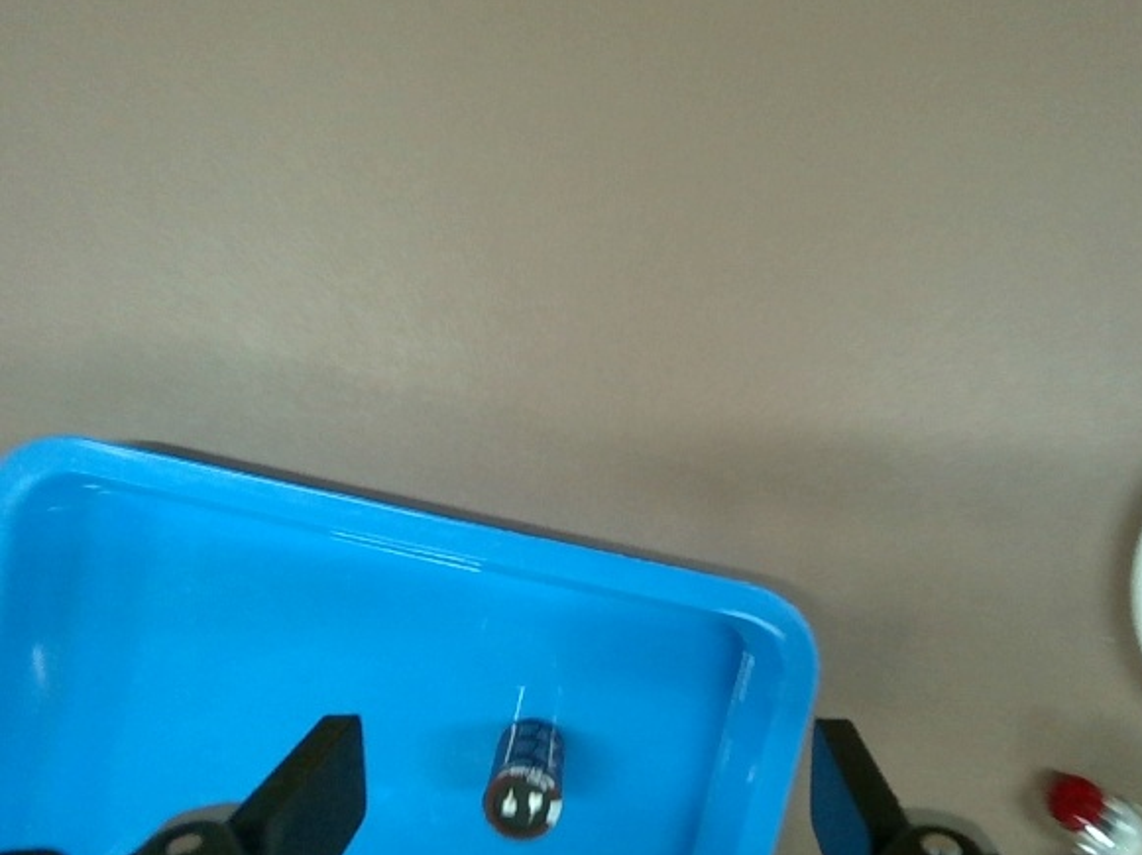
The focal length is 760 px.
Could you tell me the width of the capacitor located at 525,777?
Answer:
around 2.8cm
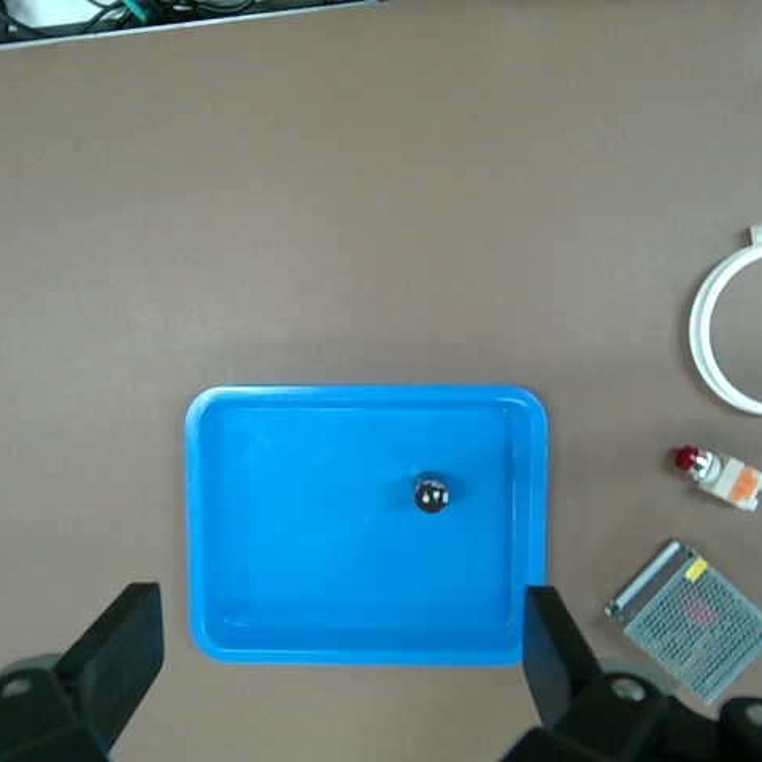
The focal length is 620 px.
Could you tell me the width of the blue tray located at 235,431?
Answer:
around 33.5cm
